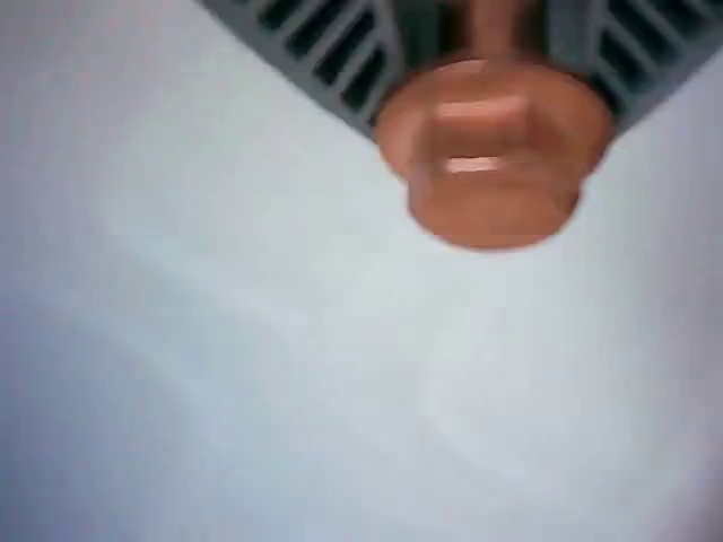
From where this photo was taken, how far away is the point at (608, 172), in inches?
About 8.1 in.

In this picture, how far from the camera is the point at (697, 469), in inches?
About 8.4 in.

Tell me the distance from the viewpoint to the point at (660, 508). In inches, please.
About 8.6 in.

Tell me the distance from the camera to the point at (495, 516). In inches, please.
About 9.4 in.

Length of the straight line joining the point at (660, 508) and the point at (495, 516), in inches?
About 2.8 in.

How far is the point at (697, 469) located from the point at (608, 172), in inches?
About 5.1 in.

